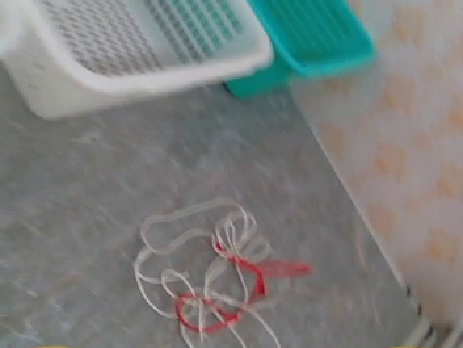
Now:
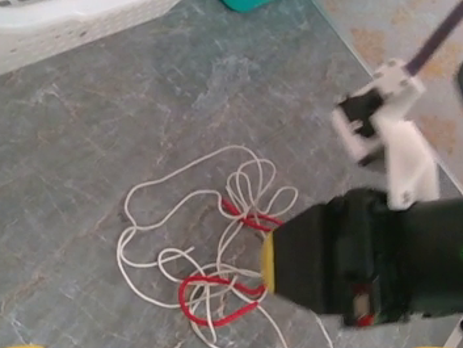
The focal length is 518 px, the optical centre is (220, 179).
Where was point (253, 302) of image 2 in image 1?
[228, 324]
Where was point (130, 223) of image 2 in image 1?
[146, 247]
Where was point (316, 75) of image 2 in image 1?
[291, 157]
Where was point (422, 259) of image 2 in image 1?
moved
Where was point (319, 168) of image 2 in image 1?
[286, 231]
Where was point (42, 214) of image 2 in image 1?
[81, 228]
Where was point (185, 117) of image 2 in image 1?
[190, 173]
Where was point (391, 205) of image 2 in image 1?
moved
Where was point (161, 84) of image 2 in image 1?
[175, 144]
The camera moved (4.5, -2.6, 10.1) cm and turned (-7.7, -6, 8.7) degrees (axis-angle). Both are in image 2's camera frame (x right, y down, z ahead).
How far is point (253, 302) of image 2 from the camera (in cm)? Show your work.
In image 1: (228, 324)
Lens distortion: small
Without the rotation = (228, 324) rotated by (7.7, 6, -8.7) degrees = (298, 246)
Disparity in y = 246 - 302 = -56 px
Pixels from centre = 246 - 179 = 67 px
Depth = (focal length · move down - pixels from centre · move ahead) / disparity = (518 · (-2.6) - 67 · 10.1) / (-56) = (-1346.8 - 676.7) / (-56) = -2023.5 / (-56) = 36.1 cm
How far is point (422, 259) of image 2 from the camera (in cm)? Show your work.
In image 1: it moved, so can't triangulate
Depth ≈ 23.8 cm
